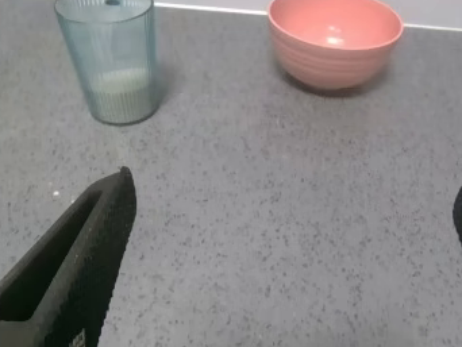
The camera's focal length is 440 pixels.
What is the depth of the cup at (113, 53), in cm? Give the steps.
Actual size ~ 7.5 cm
Opposite edges: (71, 60), (155, 48)
Size in pixels = sqrt((155 - 71)**2 + (60 - 48)**2) = 85 px
Distance = focal length * actual size / size in pixels = 440 * 7.5 / 85 = 38.8 cm
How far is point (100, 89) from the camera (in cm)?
40.4
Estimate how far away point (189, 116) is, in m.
0.45
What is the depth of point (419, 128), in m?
0.46
